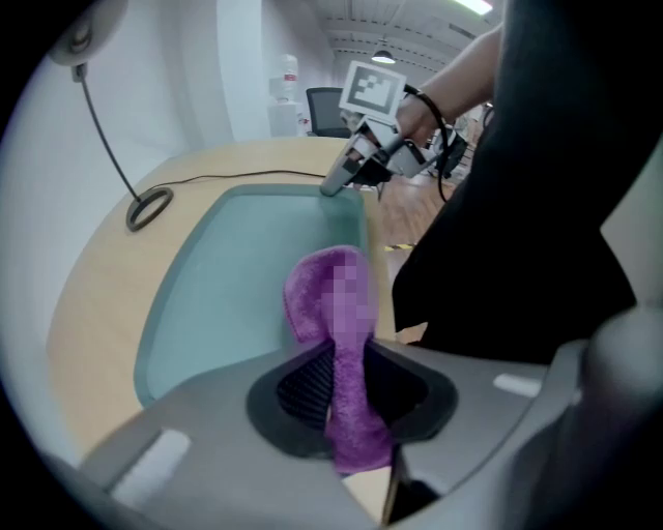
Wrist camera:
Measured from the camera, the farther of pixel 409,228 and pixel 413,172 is pixel 409,228.
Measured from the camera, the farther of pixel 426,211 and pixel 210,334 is pixel 426,211.
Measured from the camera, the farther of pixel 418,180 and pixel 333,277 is pixel 418,180.
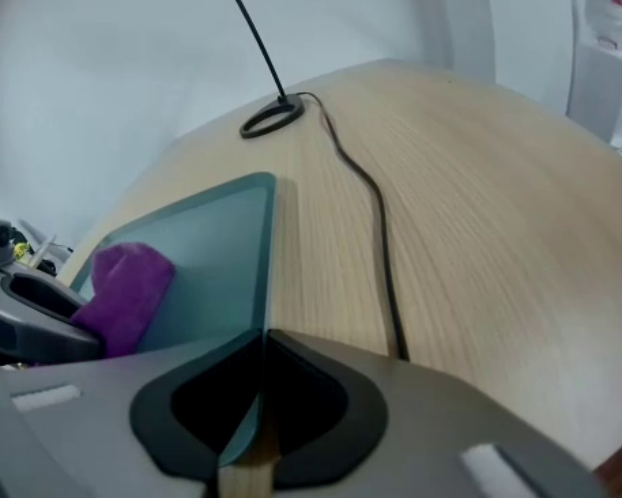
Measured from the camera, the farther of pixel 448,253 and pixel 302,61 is pixel 302,61.
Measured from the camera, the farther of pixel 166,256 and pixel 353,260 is pixel 166,256.
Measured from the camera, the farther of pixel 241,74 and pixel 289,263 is pixel 241,74.
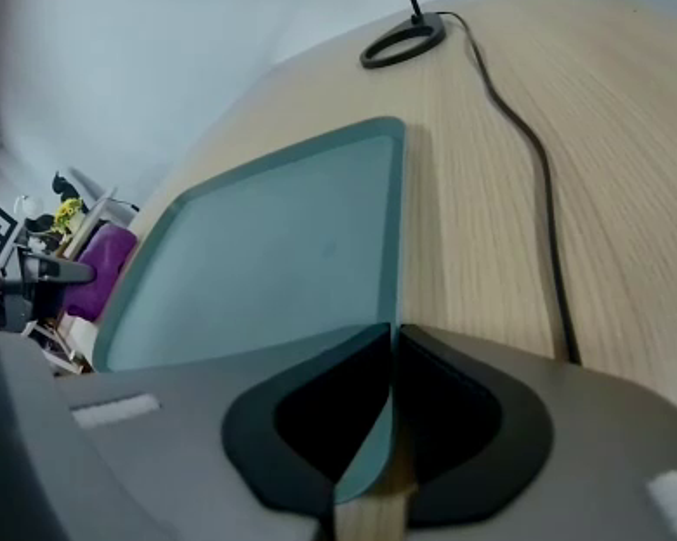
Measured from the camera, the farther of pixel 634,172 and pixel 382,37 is pixel 382,37.
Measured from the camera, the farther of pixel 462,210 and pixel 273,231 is pixel 273,231.
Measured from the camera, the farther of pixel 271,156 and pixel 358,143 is pixel 271,156.
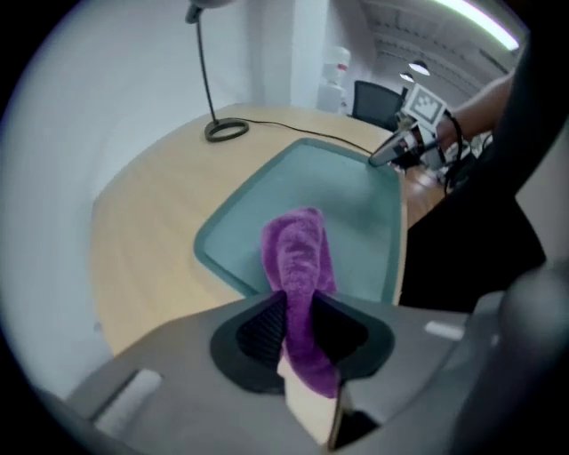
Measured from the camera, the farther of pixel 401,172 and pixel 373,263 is pixel 401,172.
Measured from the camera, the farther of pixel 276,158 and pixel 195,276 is pixel 276,158.
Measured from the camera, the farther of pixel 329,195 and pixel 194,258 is pixel 329,195.
